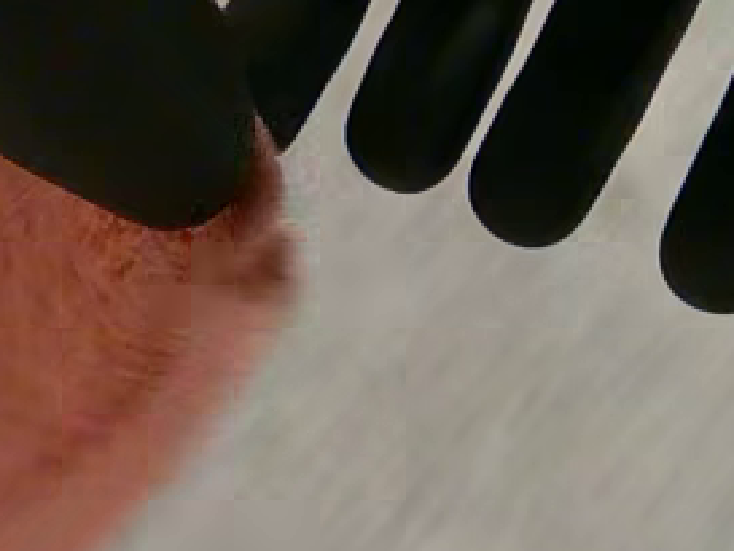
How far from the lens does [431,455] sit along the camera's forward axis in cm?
54.0

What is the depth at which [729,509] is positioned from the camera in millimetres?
528

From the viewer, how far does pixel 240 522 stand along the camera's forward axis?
54.1 centimetres

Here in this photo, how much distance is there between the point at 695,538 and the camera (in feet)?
1.726

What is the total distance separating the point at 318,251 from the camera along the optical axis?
1.852 feet

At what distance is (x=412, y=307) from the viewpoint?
55.4 centimetres

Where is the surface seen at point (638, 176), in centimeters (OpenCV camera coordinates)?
(14.6, -5.3, 56.5)

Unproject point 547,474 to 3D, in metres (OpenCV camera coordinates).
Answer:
(0.091, 0.101, 0.536)

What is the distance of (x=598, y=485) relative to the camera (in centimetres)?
53.3

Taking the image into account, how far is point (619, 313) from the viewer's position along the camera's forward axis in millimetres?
549

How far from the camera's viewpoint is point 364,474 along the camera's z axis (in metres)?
0.541
